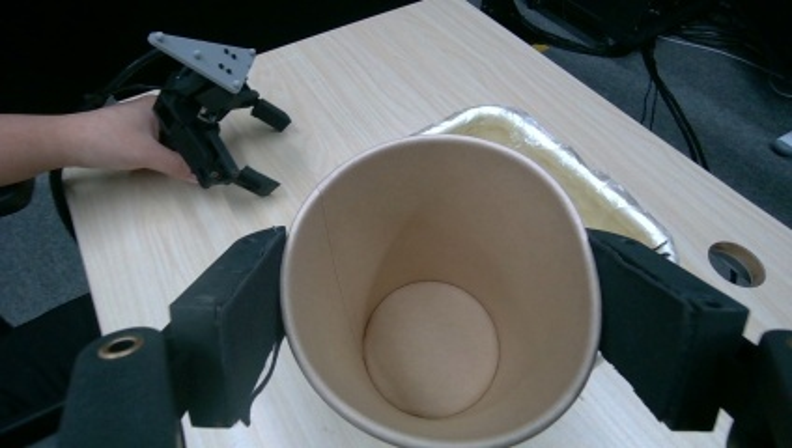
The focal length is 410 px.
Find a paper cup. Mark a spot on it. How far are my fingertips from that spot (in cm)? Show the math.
Where the fingertips would meet: at (427, 247), depth ≈ 11.2 cm
Paper cup: at (439, 288), depth ≈ 16.4 cm
Ahead = object depth - fingertip depth = 16.4 - 11.2 = 5.2 cm
Right of the fingertips ≈ 0.9 cm
Down from the fingertips ≈ 2.0 cm
Distance = √(ahead² + right² + down²) = √(5.2² + 0.9² + 2.0²) = 5.6 cm
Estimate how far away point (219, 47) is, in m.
0.347
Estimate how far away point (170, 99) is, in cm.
35.2
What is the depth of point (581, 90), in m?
0.523
